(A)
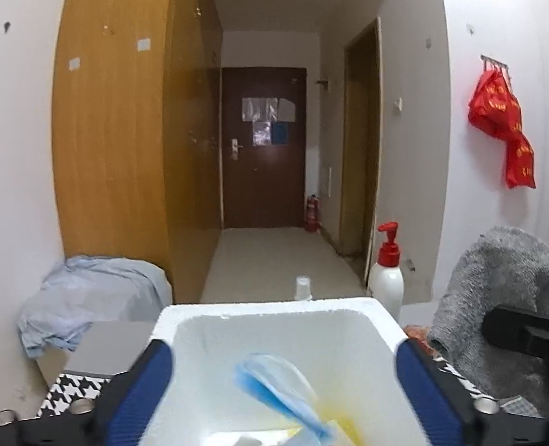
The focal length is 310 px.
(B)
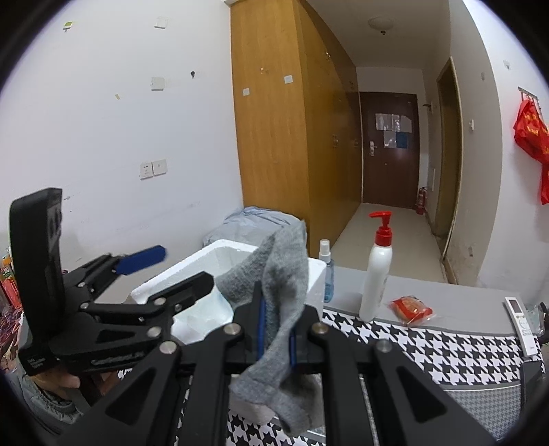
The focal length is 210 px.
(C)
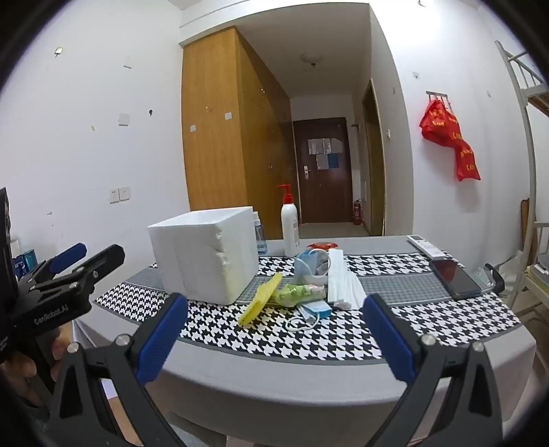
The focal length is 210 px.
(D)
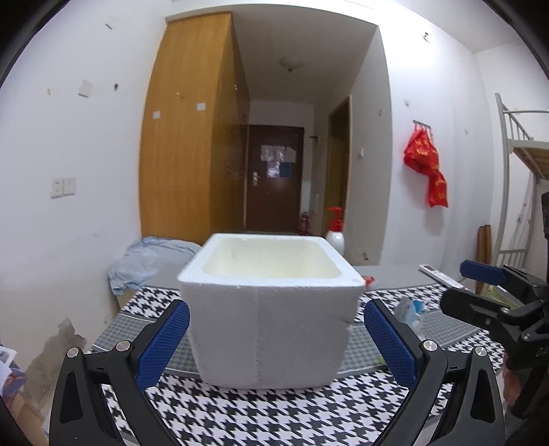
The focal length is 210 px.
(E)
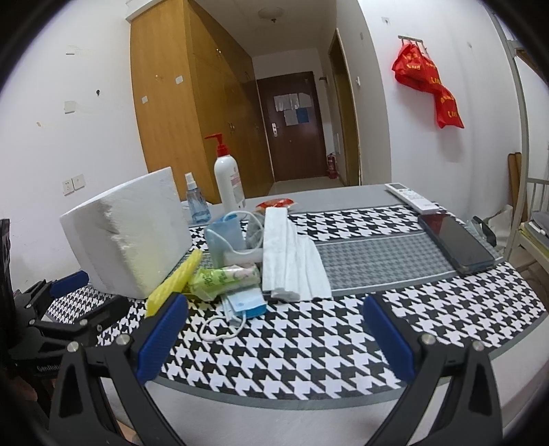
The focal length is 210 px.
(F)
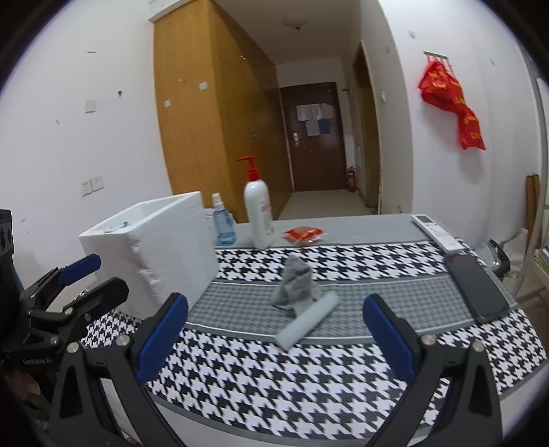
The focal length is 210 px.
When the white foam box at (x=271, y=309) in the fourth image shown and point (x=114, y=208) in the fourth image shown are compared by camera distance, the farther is point (x=114, y=208) in the fourth image shown.
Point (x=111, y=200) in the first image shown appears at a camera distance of 1.30 m.
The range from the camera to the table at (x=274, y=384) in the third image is 0.20 m.
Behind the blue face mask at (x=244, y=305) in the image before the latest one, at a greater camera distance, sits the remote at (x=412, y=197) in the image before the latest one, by 0.17 m.
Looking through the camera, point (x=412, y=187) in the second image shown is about 3.02 m away.
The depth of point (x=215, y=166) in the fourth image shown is 1.51 m.
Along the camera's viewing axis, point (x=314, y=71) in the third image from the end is 2.14 m out.
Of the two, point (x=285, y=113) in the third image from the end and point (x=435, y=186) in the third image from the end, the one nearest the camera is point (x=435, y=186) in the third image from the end.
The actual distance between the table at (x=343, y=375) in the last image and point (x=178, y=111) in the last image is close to 1.82 m.
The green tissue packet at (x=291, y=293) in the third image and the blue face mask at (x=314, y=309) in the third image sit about 0.05 m from each other.
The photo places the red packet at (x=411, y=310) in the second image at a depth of 0.31 m.
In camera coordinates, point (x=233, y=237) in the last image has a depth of 0.52 m.
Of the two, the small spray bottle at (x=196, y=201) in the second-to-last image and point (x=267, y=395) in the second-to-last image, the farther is the small spray bottle at (x=196, y=201) in the second-to-last image.
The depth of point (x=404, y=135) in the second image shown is 2.78 m.
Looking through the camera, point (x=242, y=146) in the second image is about 1.56 m away.
